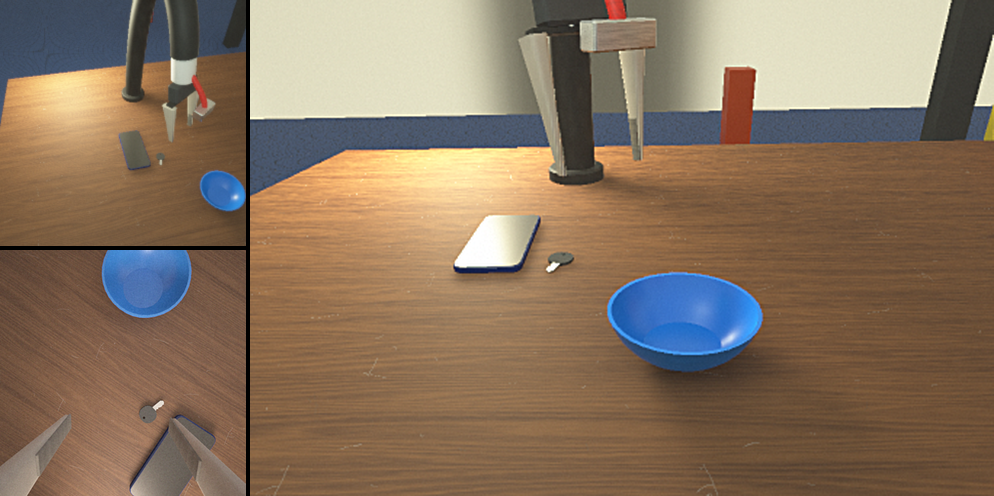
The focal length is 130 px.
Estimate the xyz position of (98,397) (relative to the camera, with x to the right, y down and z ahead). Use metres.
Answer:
(-0.039, 0.039, 0.212)

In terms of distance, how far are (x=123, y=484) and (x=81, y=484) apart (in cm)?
6.9

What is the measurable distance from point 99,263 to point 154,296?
4.07 inches

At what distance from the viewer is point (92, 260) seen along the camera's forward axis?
0.208 metres

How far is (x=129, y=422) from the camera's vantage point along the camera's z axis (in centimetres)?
21.2

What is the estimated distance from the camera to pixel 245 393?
20.8cm

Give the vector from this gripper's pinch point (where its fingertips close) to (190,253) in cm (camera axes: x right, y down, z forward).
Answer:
(10.7, -22.8, 9.6)

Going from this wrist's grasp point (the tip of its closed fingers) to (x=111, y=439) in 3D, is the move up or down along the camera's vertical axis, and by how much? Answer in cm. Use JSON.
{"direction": "down", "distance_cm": 6.7}

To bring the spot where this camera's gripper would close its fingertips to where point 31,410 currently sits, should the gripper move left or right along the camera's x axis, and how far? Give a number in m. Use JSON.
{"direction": "left", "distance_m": 0.147}

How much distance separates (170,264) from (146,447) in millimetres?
280

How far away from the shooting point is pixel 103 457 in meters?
0.214

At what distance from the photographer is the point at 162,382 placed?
0.210 meters

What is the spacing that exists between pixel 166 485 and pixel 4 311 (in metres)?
0.379

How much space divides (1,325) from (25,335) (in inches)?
1.69

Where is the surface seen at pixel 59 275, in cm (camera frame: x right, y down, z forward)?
(-10.2, -15.6, 21.0)

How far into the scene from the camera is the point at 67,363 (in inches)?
8.35

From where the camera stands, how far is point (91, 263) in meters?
0.208

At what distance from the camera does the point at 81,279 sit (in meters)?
0.209

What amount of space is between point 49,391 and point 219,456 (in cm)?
29.4

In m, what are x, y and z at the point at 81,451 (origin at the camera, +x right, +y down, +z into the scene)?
(-0.069, 0.129, 0.215)

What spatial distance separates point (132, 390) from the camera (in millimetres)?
211

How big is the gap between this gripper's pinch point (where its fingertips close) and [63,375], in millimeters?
145
